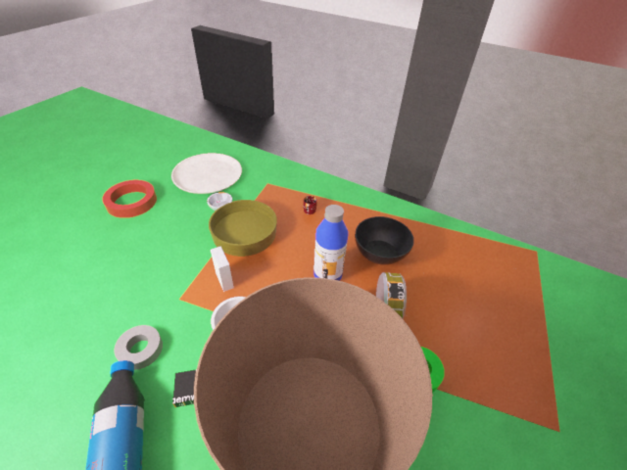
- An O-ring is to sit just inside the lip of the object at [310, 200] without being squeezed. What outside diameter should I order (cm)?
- 2.9 centimetres
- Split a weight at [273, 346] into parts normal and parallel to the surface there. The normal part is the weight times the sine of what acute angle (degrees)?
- 9°
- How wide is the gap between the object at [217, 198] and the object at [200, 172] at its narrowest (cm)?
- 1.7 centimetres
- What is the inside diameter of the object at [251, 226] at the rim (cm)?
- 13.1 centimetres
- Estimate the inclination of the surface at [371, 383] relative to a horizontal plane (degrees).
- 80°
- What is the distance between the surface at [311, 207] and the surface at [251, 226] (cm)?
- 13.7 centimetres
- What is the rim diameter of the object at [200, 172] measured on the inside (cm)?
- 16.4 centimetres
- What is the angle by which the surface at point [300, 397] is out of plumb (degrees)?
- 90°
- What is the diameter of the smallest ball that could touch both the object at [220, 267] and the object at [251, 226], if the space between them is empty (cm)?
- 3.6 centimetres
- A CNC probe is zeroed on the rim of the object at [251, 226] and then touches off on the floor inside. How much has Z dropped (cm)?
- 2.7 centimetres
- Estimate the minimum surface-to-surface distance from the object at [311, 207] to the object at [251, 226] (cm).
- 7.4 centimetres
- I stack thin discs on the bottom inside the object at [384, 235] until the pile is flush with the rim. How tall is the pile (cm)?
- 4.5 centimetres
